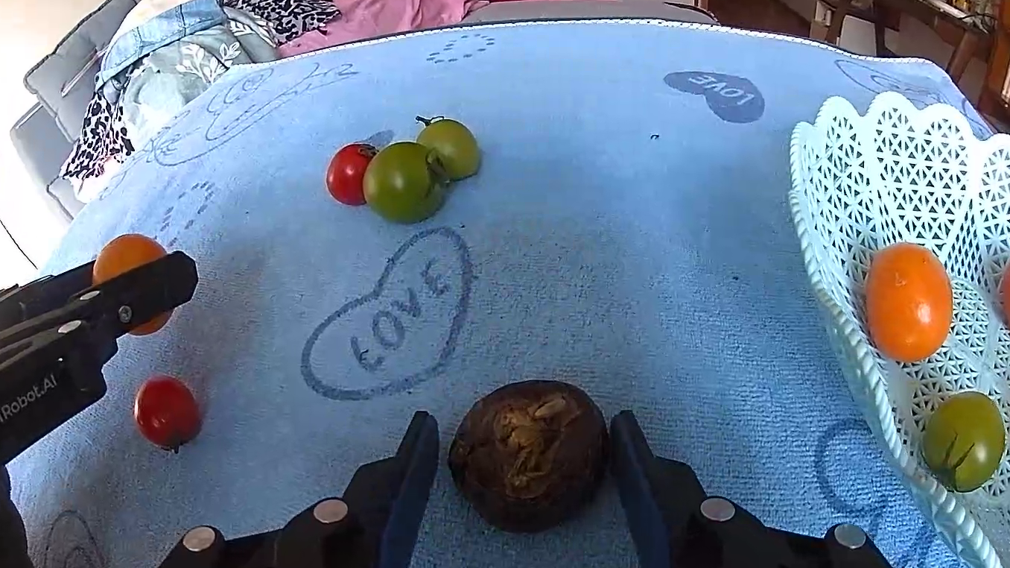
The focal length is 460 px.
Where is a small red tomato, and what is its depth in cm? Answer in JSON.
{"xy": [345, 171], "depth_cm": 19.1}
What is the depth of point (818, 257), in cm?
9.1
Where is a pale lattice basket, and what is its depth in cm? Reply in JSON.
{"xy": [899, 171], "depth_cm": 13.9}
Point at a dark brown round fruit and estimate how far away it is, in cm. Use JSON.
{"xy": [526, 458], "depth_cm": 10.2}
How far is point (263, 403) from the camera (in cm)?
14.3
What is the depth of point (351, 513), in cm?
7.6
